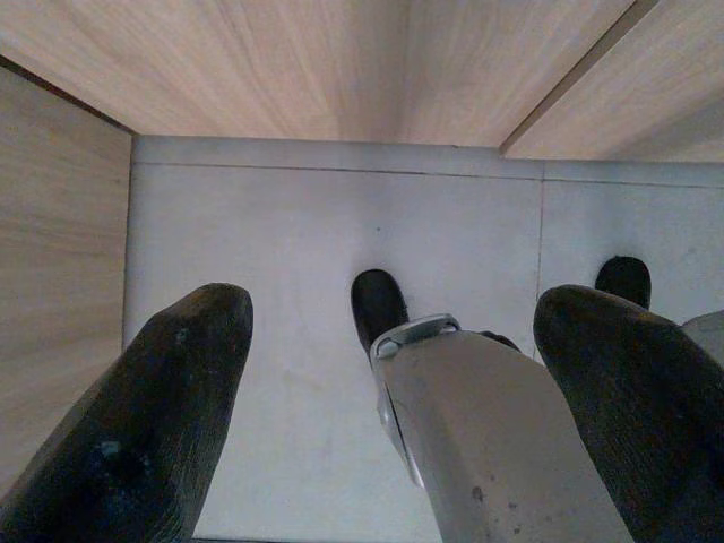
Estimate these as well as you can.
> From the camera, how far is the point at 446,37? Use inches. A rough figure will do. Return JSON.
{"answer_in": 13}
> The point at 511,78 and the point at 94,397: distance? Use inches. A rough figure will do. Return JSON.
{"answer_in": 16}
> Distance of the point at 94,397 from camera < 6 inches? Return JSON.
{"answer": true}
> Is the point at 40,63 less than 30 inches out from the lens? Return JSON.
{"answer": true}
> Could you estimate how far the point at 619,31 is from the camera? Use inches. A rough figure will do. Return JSON.
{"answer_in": 12}
> If you measured from the camera, would the point at 511,78 or the point at 241,499 be closer? Return JSON.
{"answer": "point at 511,78"}
> what is distance of the point at 336,326 to the camera
Use inches. A rough figure will do. Return JSON.
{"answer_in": 25}
> Estimate, in the real 3D scene, the distance from the point at 336,326 to the point at 446,37. Use inches. A rough figure will do. Return JSON.
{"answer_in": 16}
